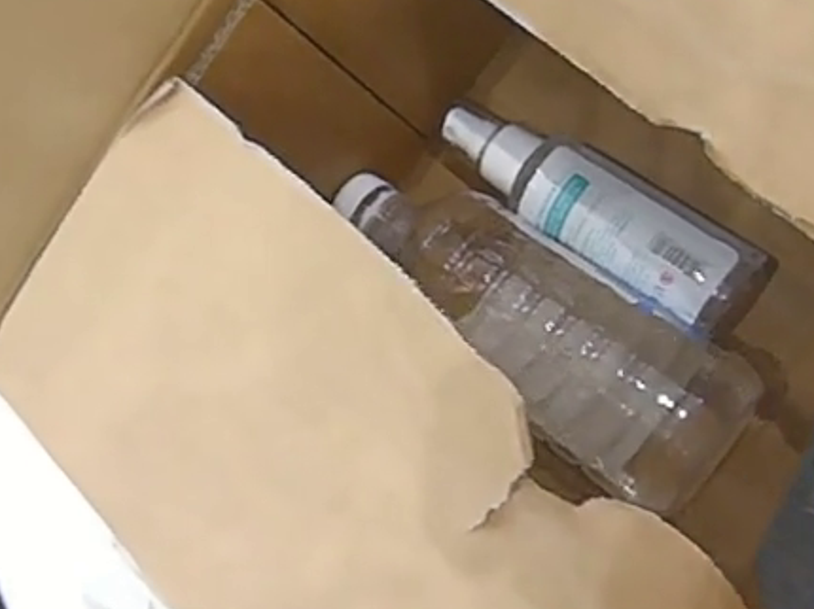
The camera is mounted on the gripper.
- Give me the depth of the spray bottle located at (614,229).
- 33.7 cm.
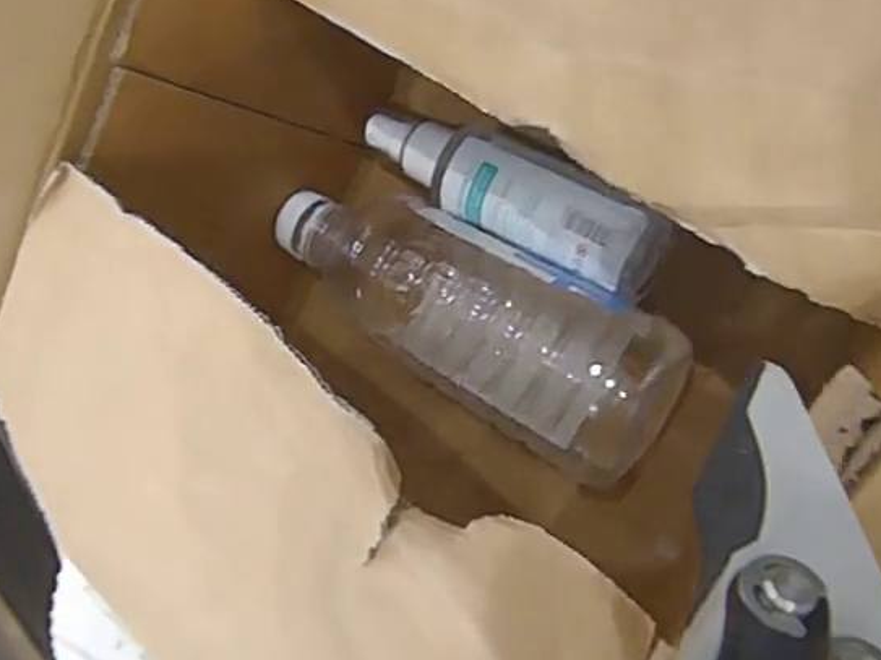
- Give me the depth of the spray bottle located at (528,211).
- 30.0 cm.
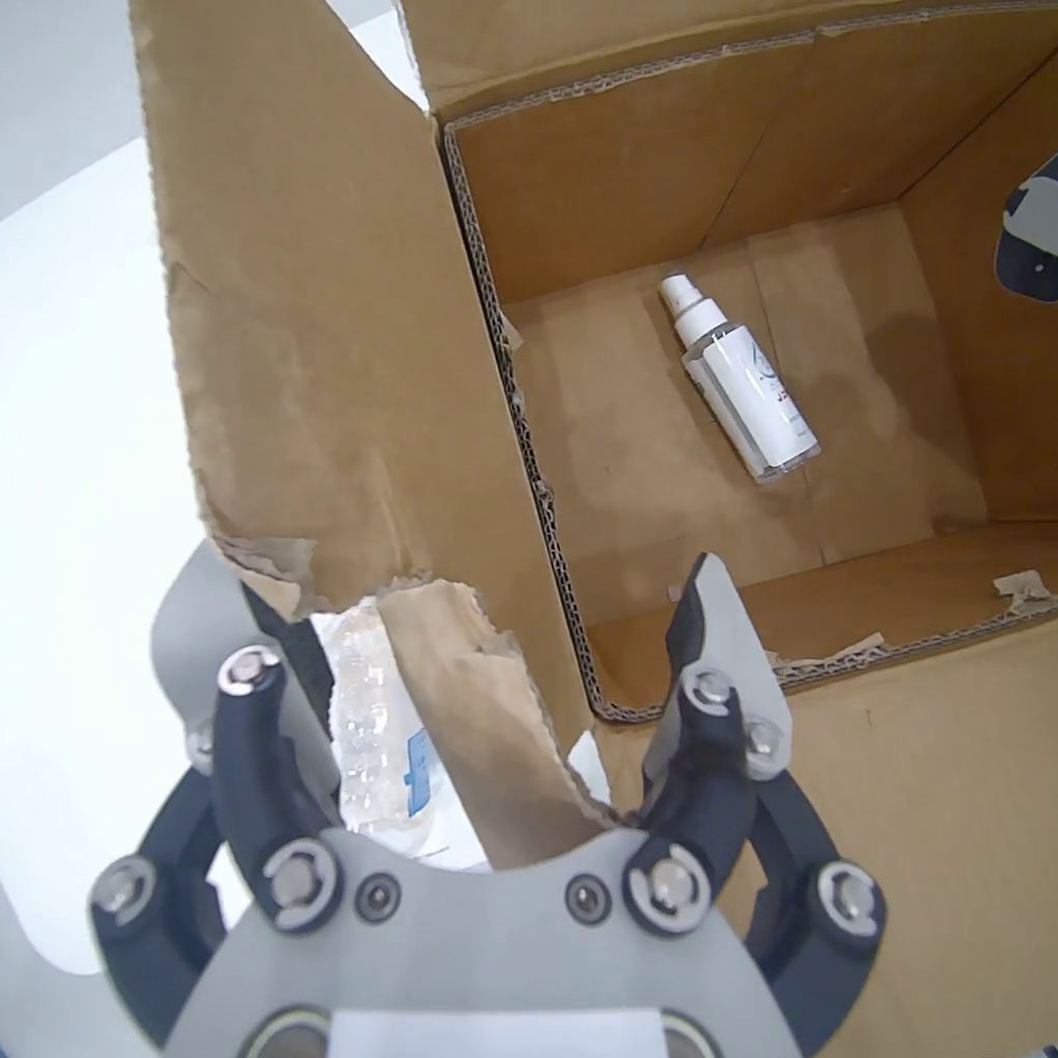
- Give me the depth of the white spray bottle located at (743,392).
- 30.8 cm.
